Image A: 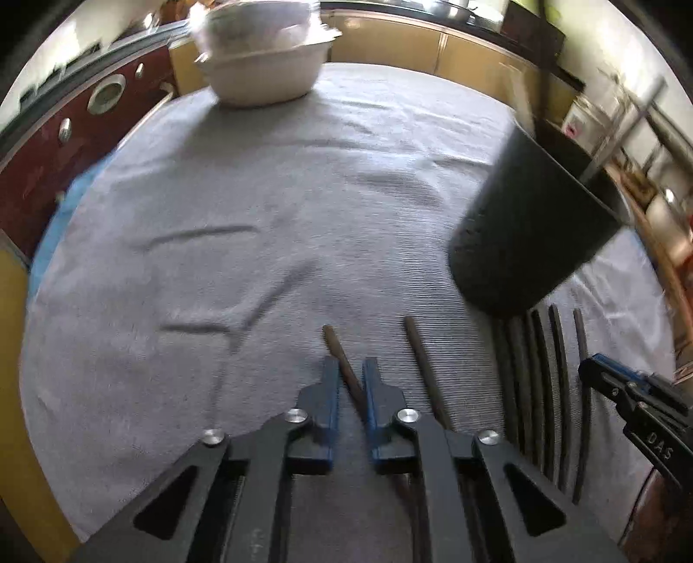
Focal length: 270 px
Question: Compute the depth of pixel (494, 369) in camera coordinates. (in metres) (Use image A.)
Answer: ~0.124 m.

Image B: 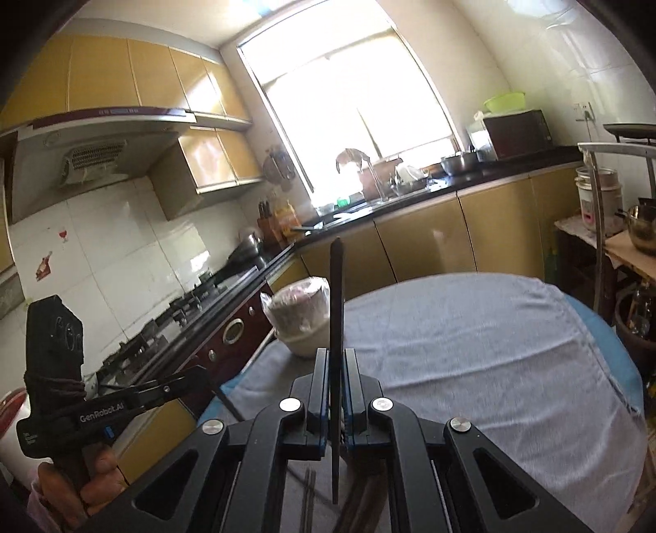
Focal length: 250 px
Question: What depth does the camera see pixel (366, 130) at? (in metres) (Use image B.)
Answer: ~1.497 m.

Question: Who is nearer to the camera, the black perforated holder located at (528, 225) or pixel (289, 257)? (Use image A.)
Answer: The black perforated holder located at (528, 225).

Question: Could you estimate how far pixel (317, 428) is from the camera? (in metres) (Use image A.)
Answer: ~0.074 m.

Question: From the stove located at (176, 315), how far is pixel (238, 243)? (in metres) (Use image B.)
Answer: ~1.105 m.

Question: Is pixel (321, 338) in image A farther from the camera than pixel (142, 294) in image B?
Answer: Nope.

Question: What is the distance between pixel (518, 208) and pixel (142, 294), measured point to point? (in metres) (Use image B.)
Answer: ~1.867 m.

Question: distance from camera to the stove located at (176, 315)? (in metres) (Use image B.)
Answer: ~0.730 m.

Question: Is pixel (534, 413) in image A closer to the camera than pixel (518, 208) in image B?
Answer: Yep.

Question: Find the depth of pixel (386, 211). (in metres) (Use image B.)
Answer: ~1.128 m.

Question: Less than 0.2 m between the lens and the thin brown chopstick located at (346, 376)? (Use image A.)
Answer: Yep.

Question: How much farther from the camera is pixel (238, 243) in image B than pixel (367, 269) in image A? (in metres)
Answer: 1.591 m.

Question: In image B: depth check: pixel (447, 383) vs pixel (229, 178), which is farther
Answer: Pixel (229, 178).

